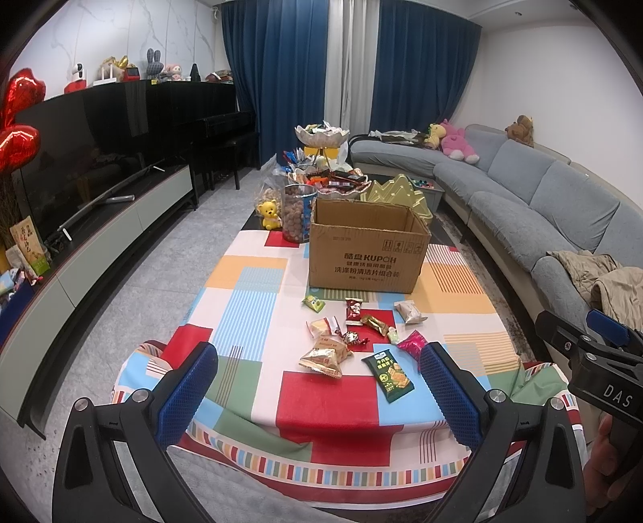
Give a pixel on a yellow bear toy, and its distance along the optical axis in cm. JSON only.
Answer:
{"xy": [269, 215], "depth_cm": 70.2}

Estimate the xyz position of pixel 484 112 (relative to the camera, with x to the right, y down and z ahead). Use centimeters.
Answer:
(198.8, -193.3, 199.4)

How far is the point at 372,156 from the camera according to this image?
1926 millimetres

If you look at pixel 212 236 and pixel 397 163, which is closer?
pixel 212 236

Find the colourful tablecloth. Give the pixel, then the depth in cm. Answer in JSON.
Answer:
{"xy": [249, 297], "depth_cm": 50.5}

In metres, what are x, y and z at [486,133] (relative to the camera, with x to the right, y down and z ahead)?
(1.755, -1.463, 1.831)

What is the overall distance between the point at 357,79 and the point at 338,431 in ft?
9.892

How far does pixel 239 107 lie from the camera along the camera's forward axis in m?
2.360

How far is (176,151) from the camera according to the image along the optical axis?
1.532 metres

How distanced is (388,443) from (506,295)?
3.990 ft

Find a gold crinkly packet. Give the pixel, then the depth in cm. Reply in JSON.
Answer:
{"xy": [321, 360], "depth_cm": 36.1}

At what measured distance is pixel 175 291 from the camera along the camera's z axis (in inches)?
42.26

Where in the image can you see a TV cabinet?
(100, 241)

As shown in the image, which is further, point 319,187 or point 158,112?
point 158,112

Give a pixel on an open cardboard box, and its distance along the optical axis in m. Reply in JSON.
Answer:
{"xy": [365, 257], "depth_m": 0.470}

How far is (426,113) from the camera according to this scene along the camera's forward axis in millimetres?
2264

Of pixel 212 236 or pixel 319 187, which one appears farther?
pixel 212 236

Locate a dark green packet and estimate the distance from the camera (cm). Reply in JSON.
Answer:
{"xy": [388, 376], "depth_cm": 36.0}

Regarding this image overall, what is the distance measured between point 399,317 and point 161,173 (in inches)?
70.85

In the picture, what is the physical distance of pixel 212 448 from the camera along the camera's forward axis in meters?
0.259

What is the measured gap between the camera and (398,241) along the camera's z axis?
443 mm

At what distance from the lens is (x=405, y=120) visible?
92.87 inches

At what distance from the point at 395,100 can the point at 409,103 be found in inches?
6.56
